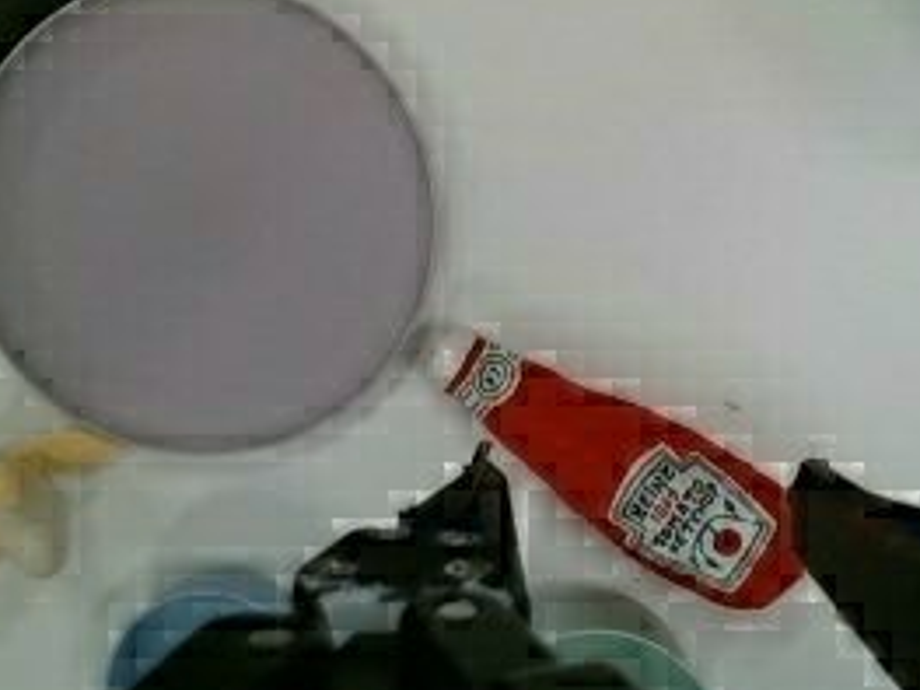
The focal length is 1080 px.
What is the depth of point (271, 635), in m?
0.106
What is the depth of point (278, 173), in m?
0.547
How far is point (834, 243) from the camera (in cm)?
57.5
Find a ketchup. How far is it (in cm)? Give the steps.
Location: (680, 502)
Edges: (431, 355), (800, 577)
Size in pixels = sqrt((800 - 431)**2 + (577 - 355)**2) = 431 px
Actual size ~ 20.9 cm
Distance from the camera = focal length * actual size / size in pixels = 1080 * 20.9 / 431 = 52.4 cm
